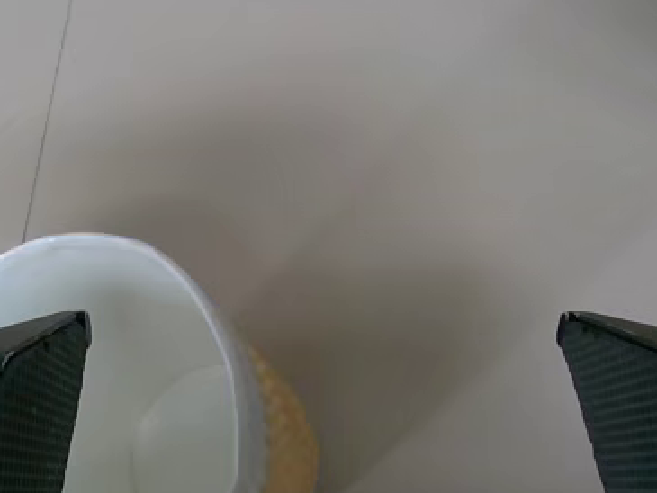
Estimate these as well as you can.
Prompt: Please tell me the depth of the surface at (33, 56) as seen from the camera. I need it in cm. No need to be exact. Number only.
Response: 26

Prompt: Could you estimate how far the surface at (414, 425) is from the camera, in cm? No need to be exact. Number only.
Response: 19

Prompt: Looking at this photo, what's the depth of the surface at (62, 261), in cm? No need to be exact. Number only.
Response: 14

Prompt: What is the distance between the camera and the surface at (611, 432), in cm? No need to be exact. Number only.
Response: 9

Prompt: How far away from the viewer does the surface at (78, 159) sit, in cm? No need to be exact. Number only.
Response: 25

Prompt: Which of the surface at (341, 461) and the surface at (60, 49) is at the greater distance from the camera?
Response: surface at (60, 49)

